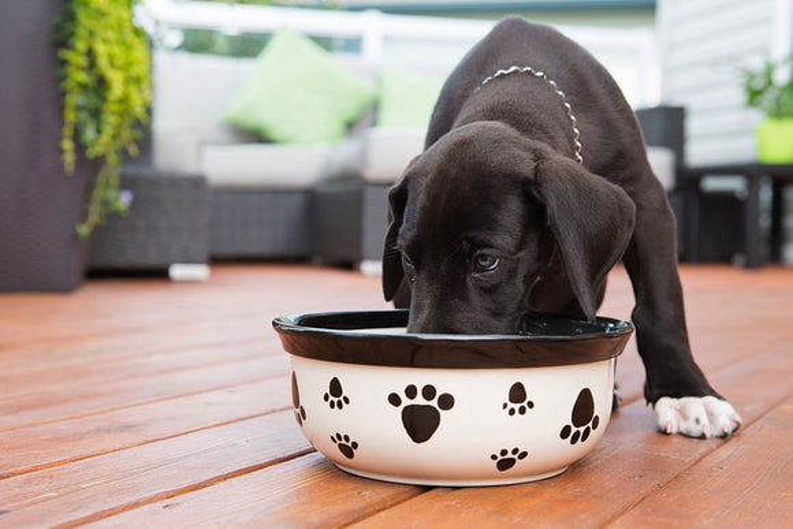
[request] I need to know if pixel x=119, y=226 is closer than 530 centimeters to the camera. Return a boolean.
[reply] True
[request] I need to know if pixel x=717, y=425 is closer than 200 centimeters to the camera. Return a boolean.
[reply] True
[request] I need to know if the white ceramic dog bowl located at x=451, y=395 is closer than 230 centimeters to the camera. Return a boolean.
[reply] True
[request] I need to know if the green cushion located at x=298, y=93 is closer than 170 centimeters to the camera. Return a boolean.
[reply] False
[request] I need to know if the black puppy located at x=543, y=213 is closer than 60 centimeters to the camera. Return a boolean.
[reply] False
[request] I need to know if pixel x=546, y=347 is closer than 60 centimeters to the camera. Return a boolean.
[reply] False
